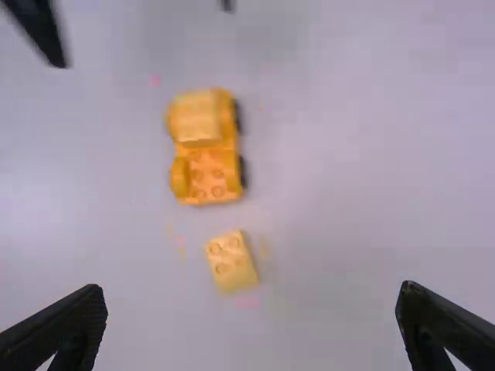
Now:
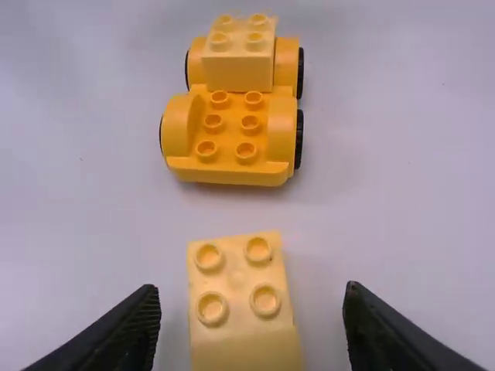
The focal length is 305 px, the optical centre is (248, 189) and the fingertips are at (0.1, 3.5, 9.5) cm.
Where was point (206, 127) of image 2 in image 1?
[194, 178]
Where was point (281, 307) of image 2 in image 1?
[247, 262]
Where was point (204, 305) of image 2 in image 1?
[217, 267]
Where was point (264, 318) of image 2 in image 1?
[241, 267]
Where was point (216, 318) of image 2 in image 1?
[222, 270]
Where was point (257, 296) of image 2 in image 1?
[236, 260]
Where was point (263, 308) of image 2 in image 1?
[239, 265]
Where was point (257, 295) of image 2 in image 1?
[237, 259]
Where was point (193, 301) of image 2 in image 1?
[213, 267]
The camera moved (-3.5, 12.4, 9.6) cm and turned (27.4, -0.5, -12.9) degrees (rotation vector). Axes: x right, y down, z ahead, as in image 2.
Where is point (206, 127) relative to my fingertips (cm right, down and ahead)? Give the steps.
Same point in image 1: (194, 178)
Lens distortion: small
With the camera's turn undone = (194, 178) rotated by (-27.4, 0.5, 12.9) degrees = (178, 318)
Shift in y = 318 − 127 = 191 px
Pixels from centre = 318 − 189 = 129 px
Depth = (focal length × move down − pixels from centre × move ahead) ÷ shift = (305 × 12.4 − 129 × 9.6) ÷ 191 = (3782 − 1238.4) ÷ 191 = 2543.6 ÷ 191 = 13.3 cm
Right of the camera = (x − centre x) × depth ÷ focal length = (206 − 248) × 13.3 ÷ 305 = -1.8 cm
Down from the camera = (y − centre y) × depth ÷ focal length = (127 − 189) × 13.3 ÷ 305 = -2.7 cm
From the fingertips = (right, down, depth) − fingertips = (-1.8, -2.7, 13.3) − (0.1, 3.5, 9.5) = (-1.9, -6.2, 3.8) cm
Between the fingers? no
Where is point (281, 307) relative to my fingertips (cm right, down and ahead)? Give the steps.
Same point in image 1: (247, 262)
Lens distortion: small
With the camera's turn undone = (247, 262) rotated by (-27.4, 0.5, 12.9) degrees = (209, 449)
Shift in y = 449 − 307 = 142 px
Pixels from centre = 449 − 189 = 260 px
Depth = (focal length × move down − pixels from centre × move ahead) ÷ shift = (305 × 12.4 − 260 × 9.6) ÷ 142 = (3782 − 2496) ÷ 142 = 1286 ÷ 142 = 9.1 cm
Right of the camera = (x − centre x) × depth ÷ focal length = (281 − 248) × 9.1 ÷ 305 = 1.0 cm
Down from the camera = (y − centre y) × depth ÷ focal length = (307 − 189) × 9.1 ÷ 305 = 3.5 cm
From the fingertips = (right, down, depth) − fingertips = (1.0, 3.5, 9.1) − (0.1, 3.5, 9.5) = (0.9, 0.0, -0.4) cm
Between the fingers? yes
